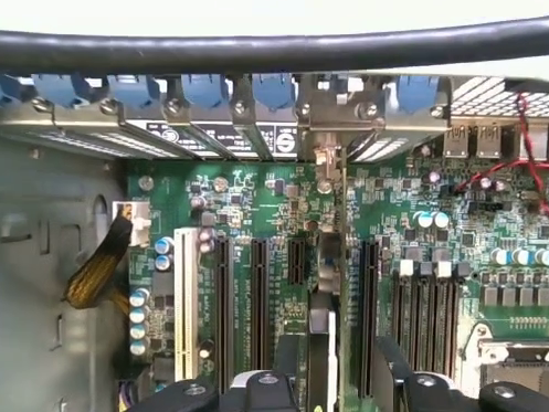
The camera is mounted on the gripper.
Tell which is farther away: the point at [180, 306] or the point at [103, 146].
Answer: the point at [180, 306]
distance camera the point at [410, 95]
Answer: 12.4 centimetres
the depth at the point at [240, 341]?
Answer: 24.6 centimetres
How far would I have to move to get from the point at [103, 146] to the point at [246, 32] in a straight line?
Answer: 11.9 centimetres
